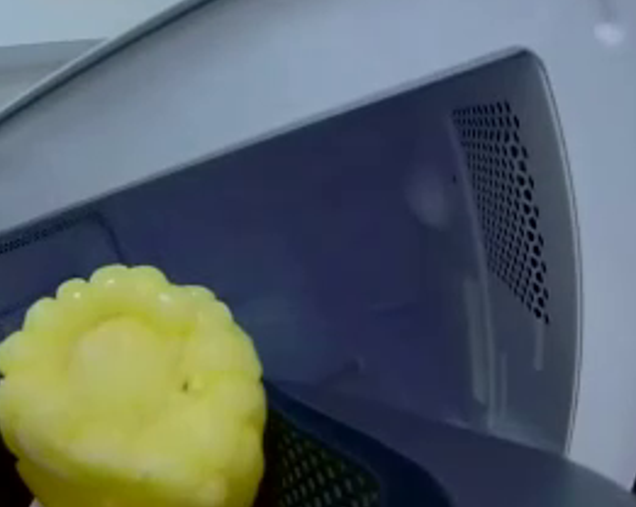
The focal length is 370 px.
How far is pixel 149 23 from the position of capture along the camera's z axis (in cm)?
6.1

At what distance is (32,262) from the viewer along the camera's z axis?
24.6 cm

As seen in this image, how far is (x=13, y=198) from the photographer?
7.7cm

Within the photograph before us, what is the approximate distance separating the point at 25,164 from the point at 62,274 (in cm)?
27.0

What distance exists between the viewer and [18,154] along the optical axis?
0.237ft

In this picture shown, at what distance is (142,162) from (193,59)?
0.03 meters

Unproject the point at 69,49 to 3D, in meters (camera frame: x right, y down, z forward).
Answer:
(-0.683, -0.612, 0.805)

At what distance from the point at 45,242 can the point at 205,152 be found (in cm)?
27.7

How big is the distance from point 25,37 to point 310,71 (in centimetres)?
106.8

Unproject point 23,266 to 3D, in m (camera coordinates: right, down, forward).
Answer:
(-0.235, 0.018, 0.235)

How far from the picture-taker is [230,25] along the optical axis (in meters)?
0.06

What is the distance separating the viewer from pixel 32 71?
0.78m

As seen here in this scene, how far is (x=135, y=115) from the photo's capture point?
7.0cm

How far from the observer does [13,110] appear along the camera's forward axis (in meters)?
0.07

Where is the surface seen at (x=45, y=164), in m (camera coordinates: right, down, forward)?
(-0.068, -0.022, 0.074)

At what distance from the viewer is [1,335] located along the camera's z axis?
0.21 meters
